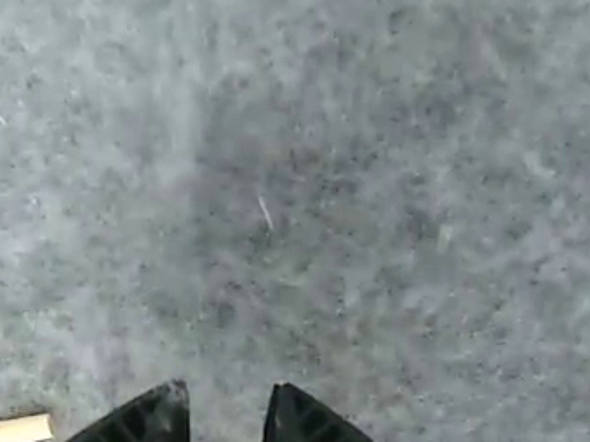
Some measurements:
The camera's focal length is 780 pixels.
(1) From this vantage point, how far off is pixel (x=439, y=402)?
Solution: around 13.8 cm
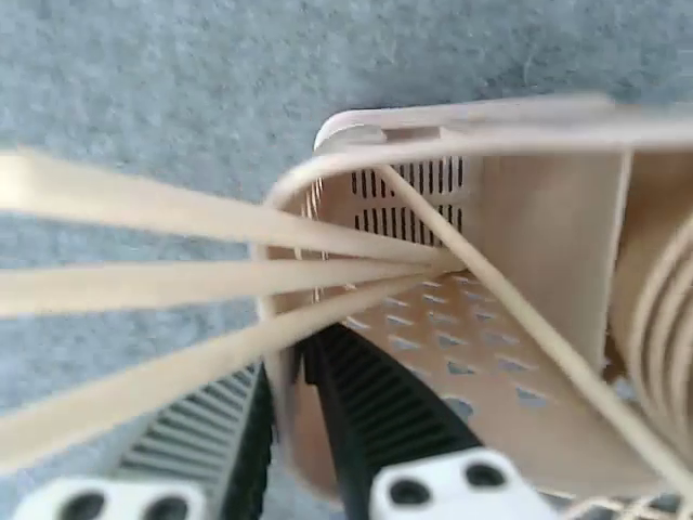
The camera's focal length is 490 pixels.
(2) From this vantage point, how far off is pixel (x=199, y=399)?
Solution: around 9.4 cm
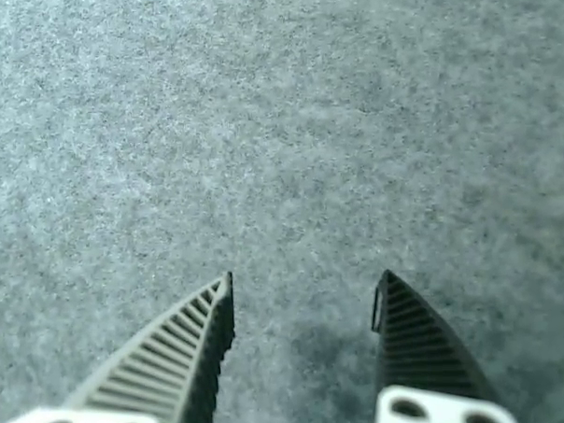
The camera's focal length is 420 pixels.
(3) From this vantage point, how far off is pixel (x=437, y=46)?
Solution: around 19.7 cm
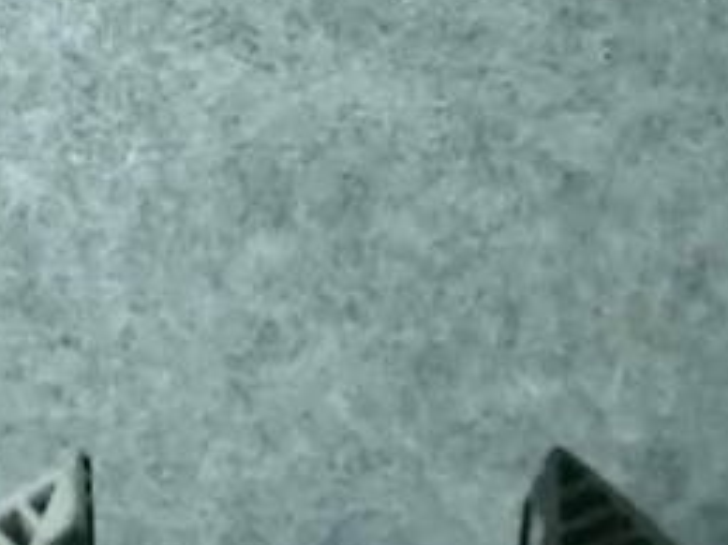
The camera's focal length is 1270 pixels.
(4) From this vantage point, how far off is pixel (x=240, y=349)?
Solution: around 17.1 cm
